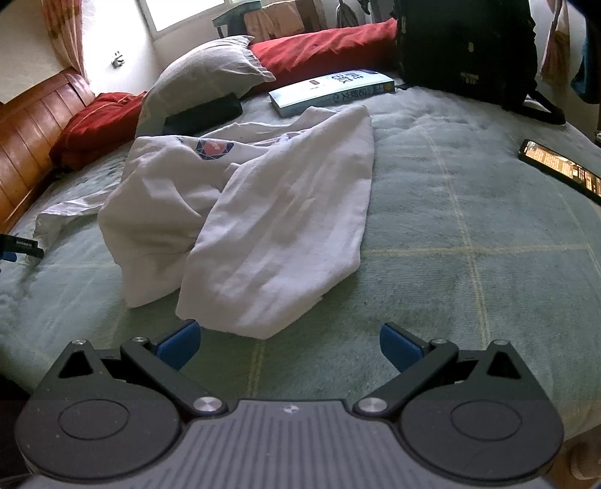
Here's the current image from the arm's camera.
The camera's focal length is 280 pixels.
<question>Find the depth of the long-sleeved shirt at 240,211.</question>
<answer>21 centimeters.</answer>
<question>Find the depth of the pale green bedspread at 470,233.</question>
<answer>20 centimeters.</answer>
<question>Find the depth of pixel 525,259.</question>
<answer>17 centimeters.</answer>
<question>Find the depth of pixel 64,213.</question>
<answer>43 centimeters.</answer>
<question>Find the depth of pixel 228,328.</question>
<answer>18 centimeters.</answer>
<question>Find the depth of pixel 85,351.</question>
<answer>7 centimeters.</answer>
